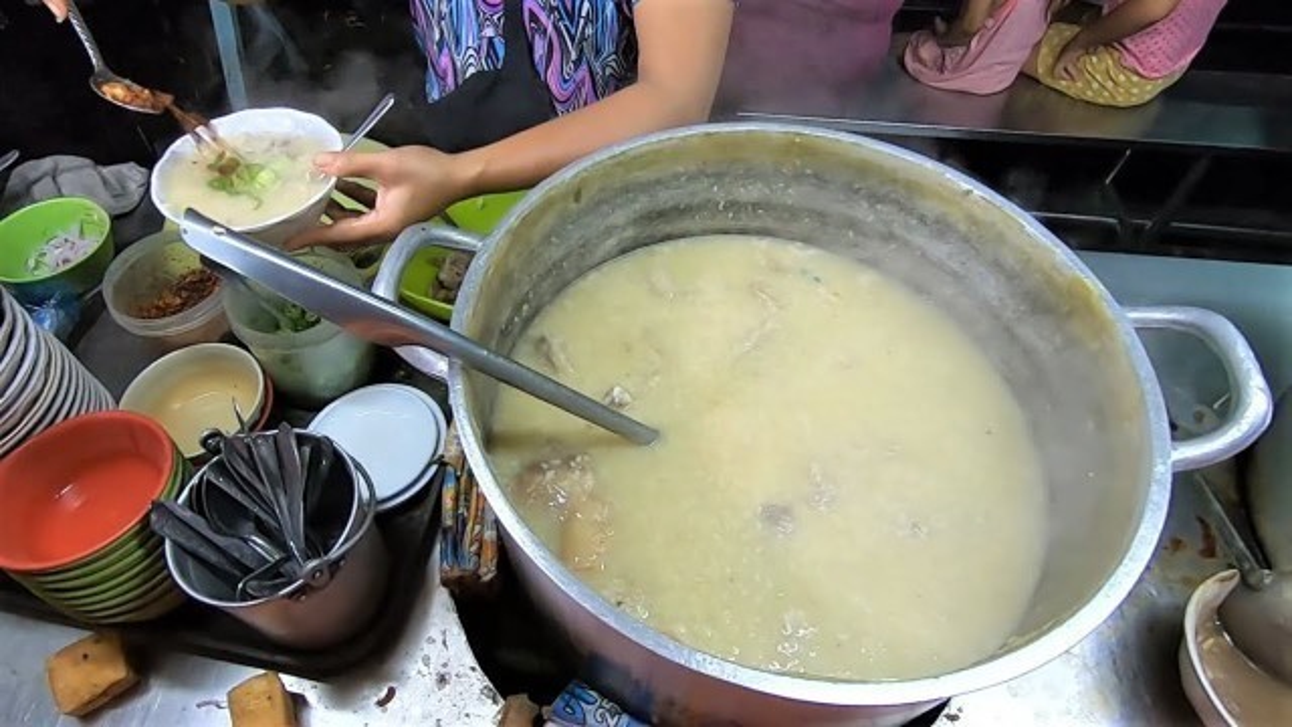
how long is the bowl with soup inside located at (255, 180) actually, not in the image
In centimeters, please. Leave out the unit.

15.1

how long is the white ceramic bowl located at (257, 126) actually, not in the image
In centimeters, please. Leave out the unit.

15.4

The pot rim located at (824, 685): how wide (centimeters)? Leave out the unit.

40.4

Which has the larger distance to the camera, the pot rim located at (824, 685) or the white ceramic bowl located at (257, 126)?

white ceramic bowl

